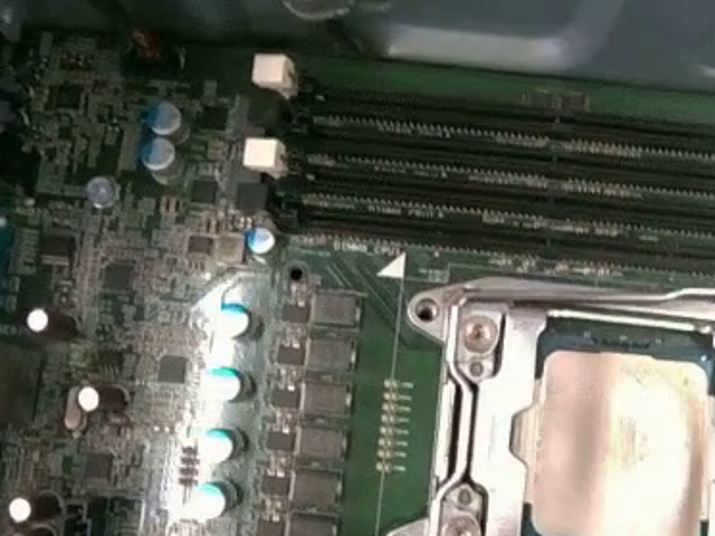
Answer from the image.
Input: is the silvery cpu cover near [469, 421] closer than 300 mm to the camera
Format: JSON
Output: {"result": true}
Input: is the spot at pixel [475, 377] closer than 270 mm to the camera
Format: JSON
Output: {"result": true}
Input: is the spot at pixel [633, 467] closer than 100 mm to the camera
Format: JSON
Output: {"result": false}
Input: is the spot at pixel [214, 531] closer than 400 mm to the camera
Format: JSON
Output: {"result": true}
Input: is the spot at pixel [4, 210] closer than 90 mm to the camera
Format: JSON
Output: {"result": false}
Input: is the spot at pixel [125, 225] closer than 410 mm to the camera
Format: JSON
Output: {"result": true}
